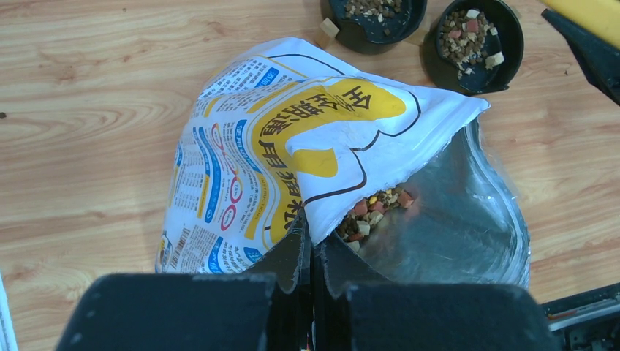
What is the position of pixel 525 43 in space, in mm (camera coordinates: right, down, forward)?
(318, -205, 473)

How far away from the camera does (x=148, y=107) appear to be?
38.3 cm

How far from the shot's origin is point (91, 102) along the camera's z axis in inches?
14.63

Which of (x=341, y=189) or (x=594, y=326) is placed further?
(x=594, y=326)

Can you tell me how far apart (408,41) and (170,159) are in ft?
1.161

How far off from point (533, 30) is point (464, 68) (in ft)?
0.514

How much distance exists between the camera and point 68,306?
0.374m

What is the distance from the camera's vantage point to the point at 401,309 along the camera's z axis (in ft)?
0.105

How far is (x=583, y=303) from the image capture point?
507 millimetres

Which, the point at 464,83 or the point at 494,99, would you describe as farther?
the point at 494,99

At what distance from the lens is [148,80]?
1.253 feet

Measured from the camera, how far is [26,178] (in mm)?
362

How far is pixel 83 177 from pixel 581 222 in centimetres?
71.8

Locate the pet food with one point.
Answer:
(373,211)

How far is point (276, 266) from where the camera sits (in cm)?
8.4

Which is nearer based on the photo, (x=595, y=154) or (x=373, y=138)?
(x=373, y=138)

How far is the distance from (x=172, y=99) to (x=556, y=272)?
0.620 m

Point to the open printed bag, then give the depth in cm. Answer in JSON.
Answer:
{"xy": [278, 146], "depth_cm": 14.6}

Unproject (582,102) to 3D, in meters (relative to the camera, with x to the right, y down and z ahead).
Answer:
(0.422, -0.122, 0.494)
